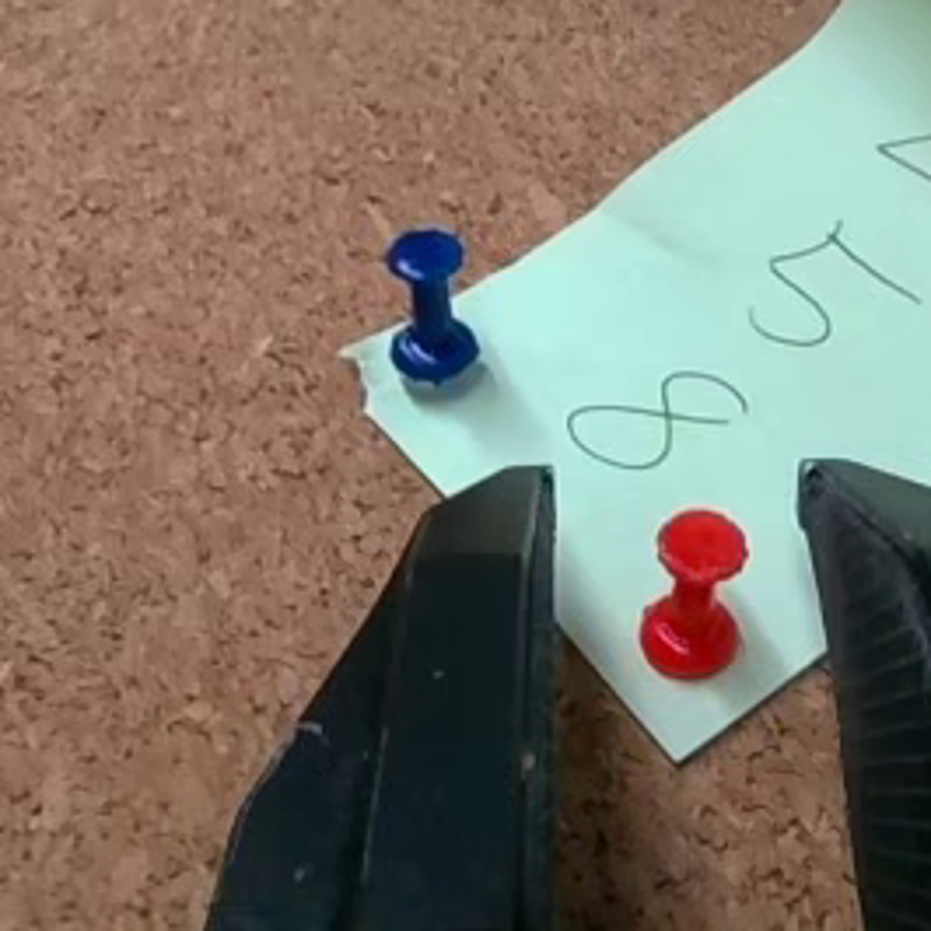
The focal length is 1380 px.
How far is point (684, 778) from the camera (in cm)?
10.3
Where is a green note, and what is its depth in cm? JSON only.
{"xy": [841, 327], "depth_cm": 13.2}
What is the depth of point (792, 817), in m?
0.101
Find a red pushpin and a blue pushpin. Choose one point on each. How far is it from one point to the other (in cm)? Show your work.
Red pushpin: pixel (691, 582), depth: about 10.5 cm
Blue pushpin: pixel (428, 302), depth: about 12.2 cm
Gap in the image plane: about 3.1 cm
Depth gap = 12.2 - 10.5 = 1.7 cm
Straight-line distance = sqrt(gap in the image plane^2 + depth gap^2) = sqrt(3.1^2 + 1.7^2) = 3.5 cm
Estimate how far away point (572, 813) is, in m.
0.101
